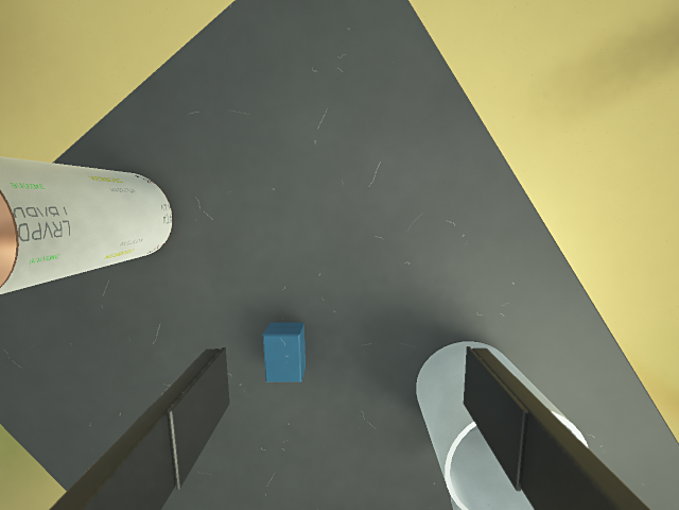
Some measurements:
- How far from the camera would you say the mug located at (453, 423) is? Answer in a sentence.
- The depth of the mug located at (453, 423) is 18.7 cm.
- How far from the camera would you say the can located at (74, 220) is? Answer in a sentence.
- The depth of the can located at (74, 220) is 15.4 cm.
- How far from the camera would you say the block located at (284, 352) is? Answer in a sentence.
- The depth of the block located at (284, 352) is 23.4 cm.
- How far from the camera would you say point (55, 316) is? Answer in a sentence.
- The depth of point (55, 316) is 26.2 cm.
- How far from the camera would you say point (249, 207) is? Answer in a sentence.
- The depth of point (249, 207) is 23.9 cm.
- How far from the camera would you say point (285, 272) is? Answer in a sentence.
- The depth of point (285, 272) is 24.8 cm.
